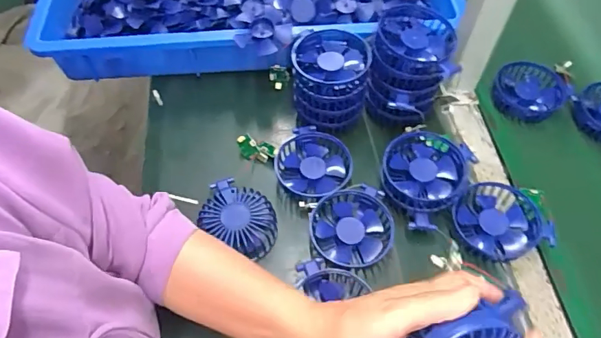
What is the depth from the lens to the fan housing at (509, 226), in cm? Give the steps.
Opposite edges: (452, 225), (554, 226)
Physical size parallel to the image plane ~ 11.2 cm
Apparent size = sqrt((554 - 452)**2 + (226 - 225)**2) = 102 px
Focal length ~ 460 px
Distance from the camera = focal length * physical size / apparent size = 460 * 11.2 / 102 = 50.5 cm
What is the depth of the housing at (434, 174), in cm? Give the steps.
Opposite edges: (427, 131), (427, 230)
Physical size parallel to the image plane ~ 11.3 cm
Apparent size = 230 - 131 = 99 px
Distance from the camera = focal length * physical size / apparent size = 460 * 11.3 / 99 = 52.5 cm
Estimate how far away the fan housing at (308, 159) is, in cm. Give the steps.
Opposite edges: (273, 164), (353, 164)
Physical size parallel to the image plane ~ 9.5 cm
Apparent size = 353 - 273 = 80 px
Distance from the camera = focal length * physical size / apparent size = 460 * 9.5 / 80 = 54.6 cm
